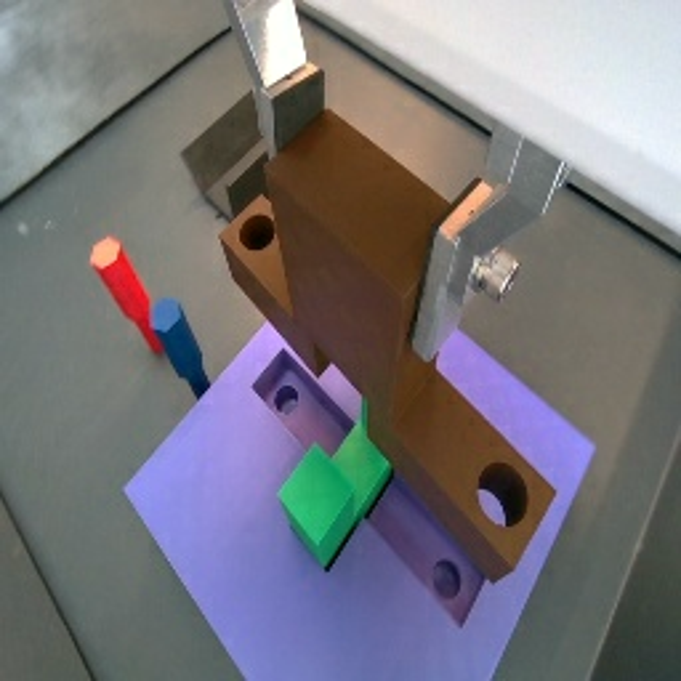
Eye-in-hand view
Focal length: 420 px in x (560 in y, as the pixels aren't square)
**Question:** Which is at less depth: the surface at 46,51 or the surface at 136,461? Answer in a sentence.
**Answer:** That would be the surface at 136,461.

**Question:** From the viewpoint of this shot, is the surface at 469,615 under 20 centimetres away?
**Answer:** No.

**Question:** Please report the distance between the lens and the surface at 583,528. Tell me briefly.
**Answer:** Close to 31.4 centimetres.

